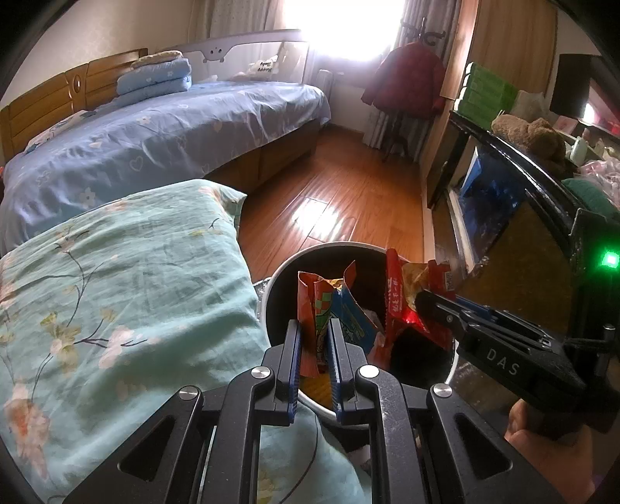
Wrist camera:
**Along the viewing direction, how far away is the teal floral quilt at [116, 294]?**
Measured from the camera, the teal floral quilt at [116, 294] is 6.2 in away.

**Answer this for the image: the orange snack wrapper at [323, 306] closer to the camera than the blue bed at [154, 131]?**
yes

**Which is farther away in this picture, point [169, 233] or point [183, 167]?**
Out of point [169, 233] and point [183, 167], the one further from the camera is point [183, 167].

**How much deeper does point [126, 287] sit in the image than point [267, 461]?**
Depth-wise, point [126, 287] exceeds point [267, 461] by 2.4 in.

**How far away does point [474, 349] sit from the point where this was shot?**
Point [474, 349] lies at roughly 3.7 in from the camera.

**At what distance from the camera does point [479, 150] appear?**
The distance between the camera and point [479, 150] comes out to 25.7 in.

